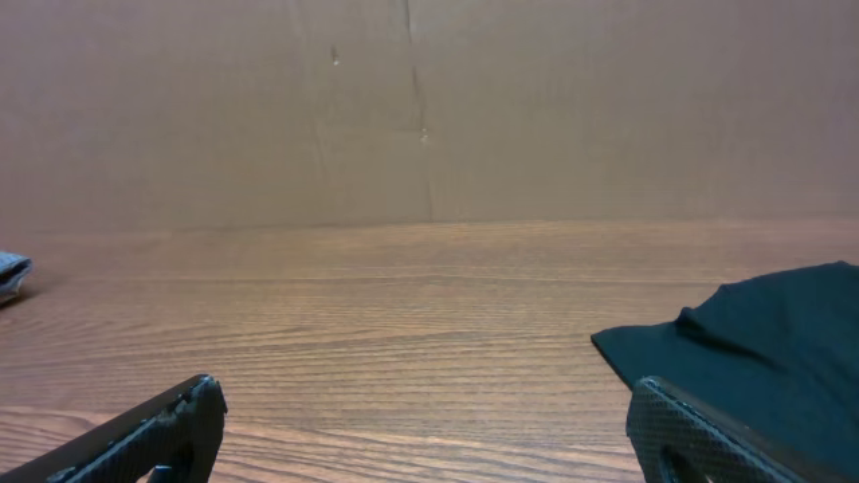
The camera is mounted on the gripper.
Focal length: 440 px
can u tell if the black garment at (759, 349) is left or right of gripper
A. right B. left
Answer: A
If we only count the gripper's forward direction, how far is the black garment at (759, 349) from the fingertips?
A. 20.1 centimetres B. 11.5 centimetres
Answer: A
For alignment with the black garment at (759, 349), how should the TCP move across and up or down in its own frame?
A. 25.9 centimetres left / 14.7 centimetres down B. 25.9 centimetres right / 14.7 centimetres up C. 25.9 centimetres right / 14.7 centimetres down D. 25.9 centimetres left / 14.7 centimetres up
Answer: C
